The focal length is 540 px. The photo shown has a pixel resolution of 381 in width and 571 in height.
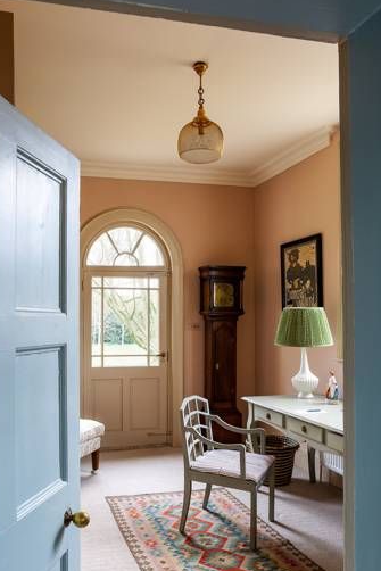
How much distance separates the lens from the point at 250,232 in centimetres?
625

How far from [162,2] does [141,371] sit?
16.8 feet

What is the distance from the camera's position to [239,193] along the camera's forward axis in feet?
20.4

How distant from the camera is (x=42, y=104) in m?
4.19

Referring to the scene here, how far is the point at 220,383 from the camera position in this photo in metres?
5.74

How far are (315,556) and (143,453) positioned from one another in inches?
107

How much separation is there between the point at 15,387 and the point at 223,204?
202 inches

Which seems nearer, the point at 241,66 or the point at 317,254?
the point at 241,66

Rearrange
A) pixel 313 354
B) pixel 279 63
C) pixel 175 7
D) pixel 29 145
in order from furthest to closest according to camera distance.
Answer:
1. pixel 313 354
2. pixel 279 63
3. pixel 29 145
4. pixel 175 7

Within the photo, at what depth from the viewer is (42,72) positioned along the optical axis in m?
3.62

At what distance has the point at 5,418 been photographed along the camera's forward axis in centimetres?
118

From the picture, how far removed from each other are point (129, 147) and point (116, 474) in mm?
3047

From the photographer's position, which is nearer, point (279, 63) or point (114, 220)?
point (279, 63)

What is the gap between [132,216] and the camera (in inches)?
231

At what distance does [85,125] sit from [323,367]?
292cm

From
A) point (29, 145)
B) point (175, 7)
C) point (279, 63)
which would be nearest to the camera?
point (175, 7)

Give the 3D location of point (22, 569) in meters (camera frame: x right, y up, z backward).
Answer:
(-0.39, -0.65, -1.23)

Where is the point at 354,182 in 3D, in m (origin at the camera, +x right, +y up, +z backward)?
(0.32, 0.20, -1.08)

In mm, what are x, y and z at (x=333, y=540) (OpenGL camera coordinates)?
(902, -1606, -3385)

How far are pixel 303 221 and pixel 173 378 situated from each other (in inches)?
85.2

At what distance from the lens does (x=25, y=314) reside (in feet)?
4.21

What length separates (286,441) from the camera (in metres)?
4.70

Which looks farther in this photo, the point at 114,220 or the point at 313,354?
the point at 114,220
